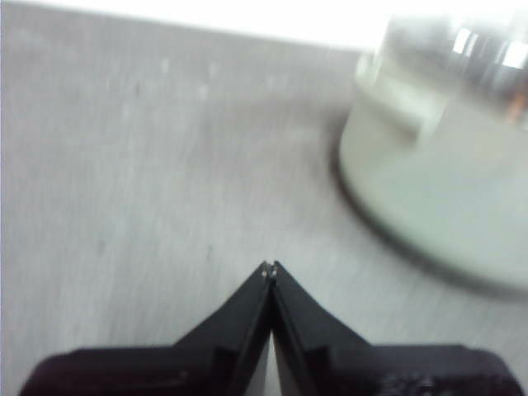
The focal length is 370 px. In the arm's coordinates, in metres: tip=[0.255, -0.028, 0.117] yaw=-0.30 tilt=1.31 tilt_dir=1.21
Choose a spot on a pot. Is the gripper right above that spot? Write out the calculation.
Pot: at (438, 190)
Spot straight below the gripper: below the image
Gap right in the image: about 0.120 m
Gap up in the image: about 0.114 m
Image right, in the arm's axes = (cos(yaw), sin(yaw)) = (cos(-0.30), sin(-0.30)) = (0.955, -0.296)
Image up, in the arm's axes = (-sin(yaw), cos(yaw)) = (0.296, 0.955)
Move = gap right * image right + gap up * image up = 0.120 * (0.955, -0.296) + 0.114 * (0.296, 0.955) = (0.148, 0.073) m
Target = tip + move = (0.255, -0.028) + (0.148, 0.073) = (0.403, 0.045) m
Length of the move = sqrt(0.148^2 + 0.073^2) = 0.165 m
Lined up (within 0.02 m)? 0.165 >= 0.02, so no
